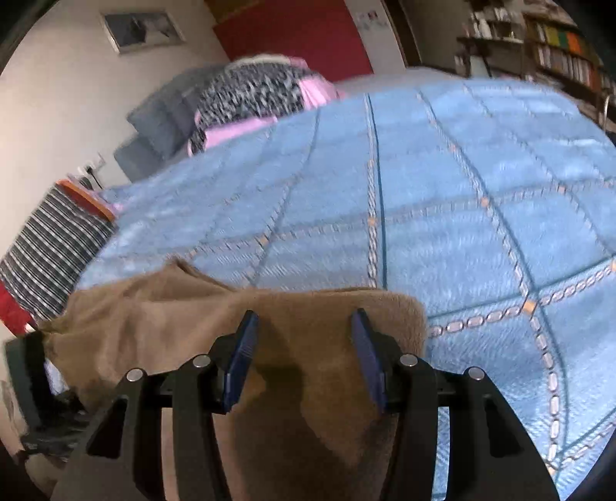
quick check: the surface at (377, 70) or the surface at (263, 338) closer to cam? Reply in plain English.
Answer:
The surface at (263, 338) is closer.
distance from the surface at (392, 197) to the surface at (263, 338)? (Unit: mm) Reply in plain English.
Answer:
Just about 213mm.
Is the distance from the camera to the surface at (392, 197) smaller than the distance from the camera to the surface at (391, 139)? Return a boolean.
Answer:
true
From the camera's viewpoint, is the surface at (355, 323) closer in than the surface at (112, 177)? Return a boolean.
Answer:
true
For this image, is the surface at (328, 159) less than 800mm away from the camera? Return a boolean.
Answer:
true
